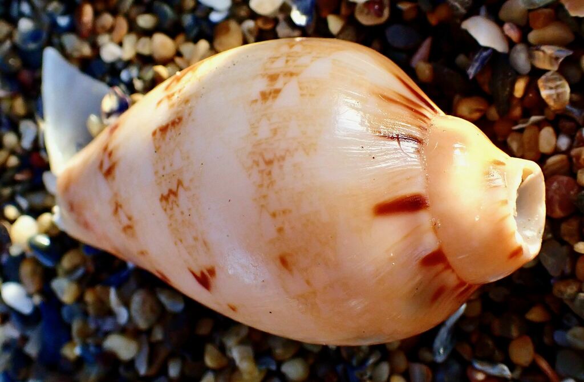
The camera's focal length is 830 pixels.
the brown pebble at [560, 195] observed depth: 11.5 cm.
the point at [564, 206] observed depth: 11.5 cm.
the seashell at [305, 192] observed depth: 9.6 cm.
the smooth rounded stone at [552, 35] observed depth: 11.5 cm.
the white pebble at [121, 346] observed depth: 13.2 cm.
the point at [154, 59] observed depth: 13.9 cm.
